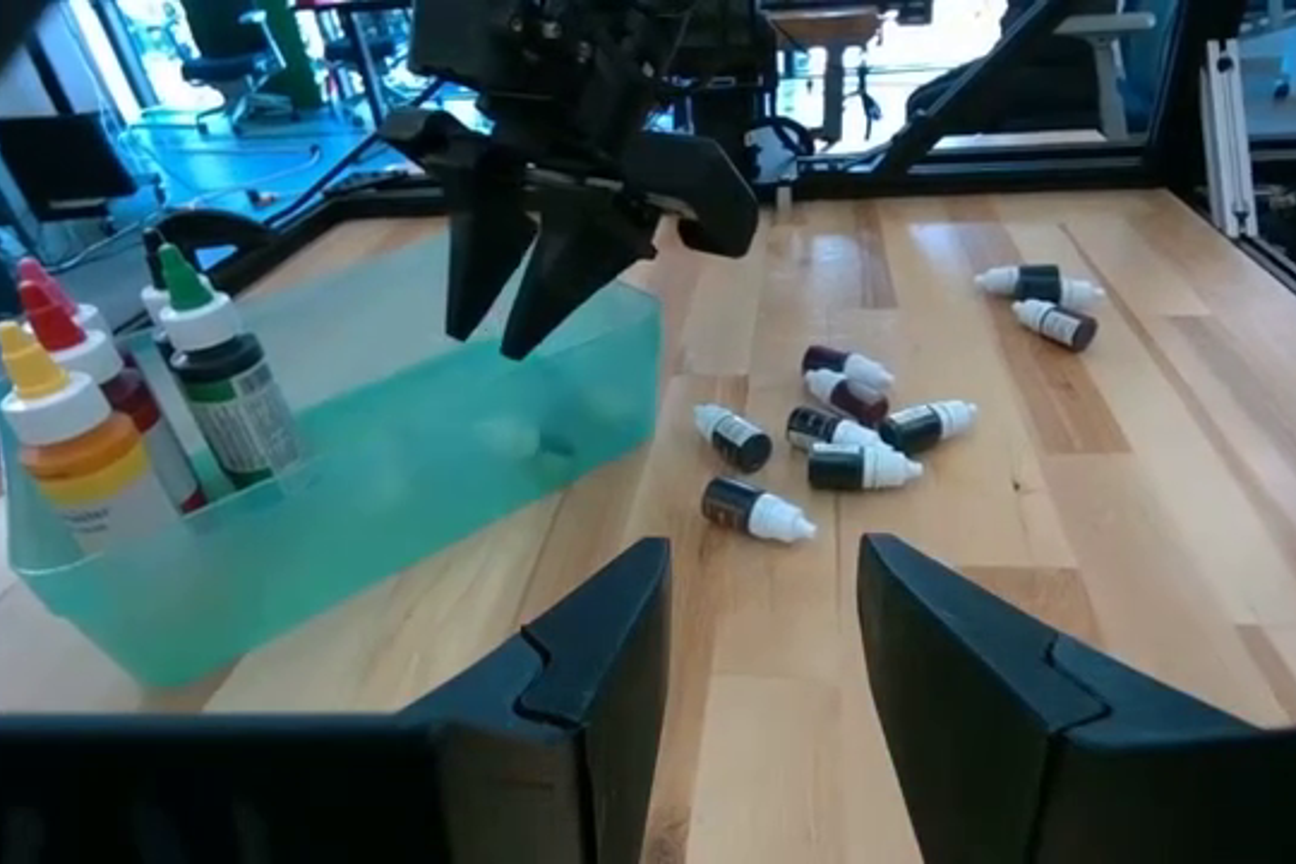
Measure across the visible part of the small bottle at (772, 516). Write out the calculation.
True size ~ 4.7 cm
Endpoints: (705, 496), (815, 529)
Size in the image = sqrt((815 - 705)**2 + (529 - 496)**2) = 115 px
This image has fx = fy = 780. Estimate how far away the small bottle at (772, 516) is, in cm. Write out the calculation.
Depth = focal length * true size / size in the image = 780 * 4.7 / 115 = 31.9 cm
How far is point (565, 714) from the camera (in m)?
0.060
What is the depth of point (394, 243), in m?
0.654
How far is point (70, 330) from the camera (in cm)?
29.2
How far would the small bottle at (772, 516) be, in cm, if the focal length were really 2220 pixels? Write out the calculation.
Depth = focal length * true size / size in the image = 2220 * 4.7 / 115 = 90.7 cm
